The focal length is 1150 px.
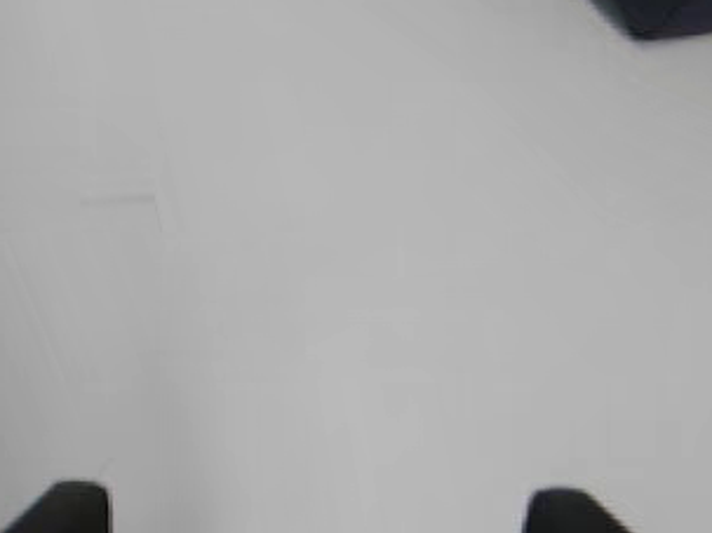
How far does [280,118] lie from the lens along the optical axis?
1.423 ft

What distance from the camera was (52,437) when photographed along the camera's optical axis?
0.366m

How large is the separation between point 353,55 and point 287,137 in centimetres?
4.7

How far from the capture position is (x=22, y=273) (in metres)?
0.393

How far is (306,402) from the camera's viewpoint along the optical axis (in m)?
0.381

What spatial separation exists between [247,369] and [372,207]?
78 mm

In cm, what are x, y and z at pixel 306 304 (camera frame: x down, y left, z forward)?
(1.3, 1.7, 39.8)

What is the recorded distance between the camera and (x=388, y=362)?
39.1cm

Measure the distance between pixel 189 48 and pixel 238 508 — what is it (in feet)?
0.600

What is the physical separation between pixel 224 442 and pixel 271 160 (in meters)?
0.110

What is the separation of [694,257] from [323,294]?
0.135 meters

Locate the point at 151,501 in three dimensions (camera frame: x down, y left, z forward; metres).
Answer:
(0.074, 0.064, 0.360)

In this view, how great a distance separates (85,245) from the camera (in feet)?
1.313

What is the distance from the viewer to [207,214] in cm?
41.1

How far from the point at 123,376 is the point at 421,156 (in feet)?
0.454

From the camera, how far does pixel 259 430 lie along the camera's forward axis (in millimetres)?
375

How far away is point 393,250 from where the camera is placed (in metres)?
0.412

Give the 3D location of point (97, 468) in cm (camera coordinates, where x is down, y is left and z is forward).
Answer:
(6.4, 8.2, 36.3)
